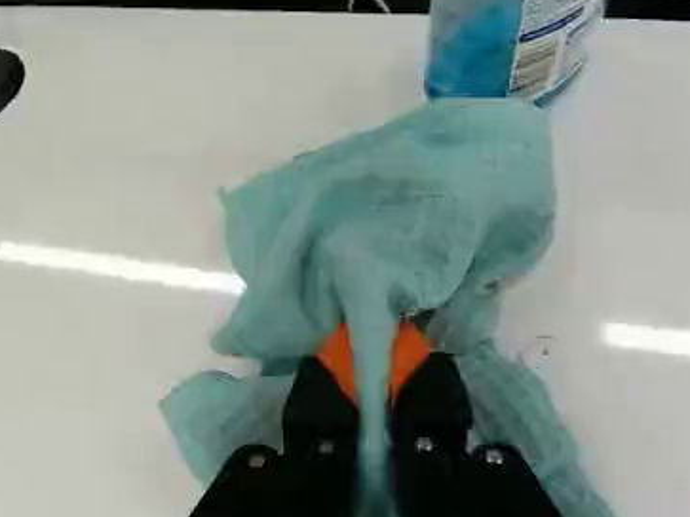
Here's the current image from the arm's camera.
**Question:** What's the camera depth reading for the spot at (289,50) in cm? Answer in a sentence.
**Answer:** That's 31.7cm.

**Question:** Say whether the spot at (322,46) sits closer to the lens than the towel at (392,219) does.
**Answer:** no

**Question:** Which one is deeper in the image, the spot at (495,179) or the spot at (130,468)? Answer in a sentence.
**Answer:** The spot at (130,468) is further.

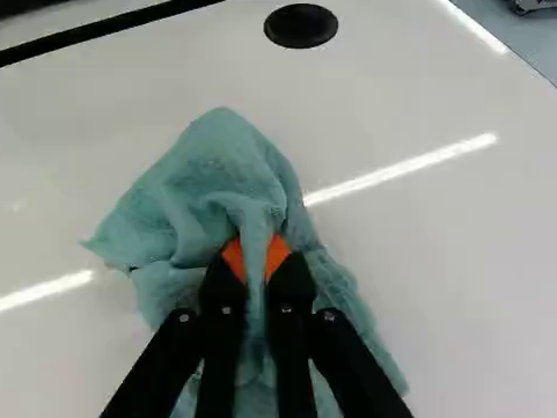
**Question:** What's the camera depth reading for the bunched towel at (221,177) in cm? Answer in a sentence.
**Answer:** That's 15.1cm.

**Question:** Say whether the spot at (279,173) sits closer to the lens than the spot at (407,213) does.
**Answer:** yes

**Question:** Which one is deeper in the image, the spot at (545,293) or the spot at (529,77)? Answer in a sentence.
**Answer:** The spot at (529,77) is further.

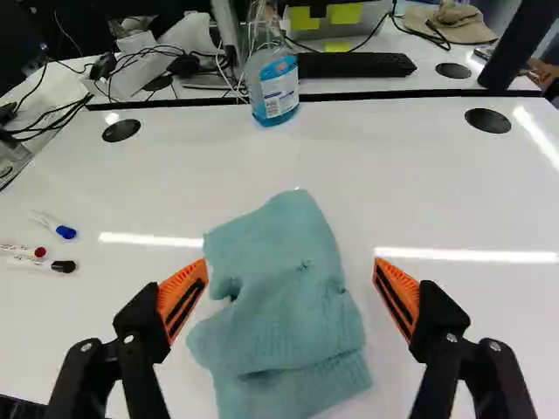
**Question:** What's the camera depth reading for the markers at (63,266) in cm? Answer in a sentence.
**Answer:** That's 29.2cm.

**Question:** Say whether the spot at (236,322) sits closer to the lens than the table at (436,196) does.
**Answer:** yes

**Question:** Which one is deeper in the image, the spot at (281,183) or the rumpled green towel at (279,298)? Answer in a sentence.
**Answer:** The spot at (281,183) is further.

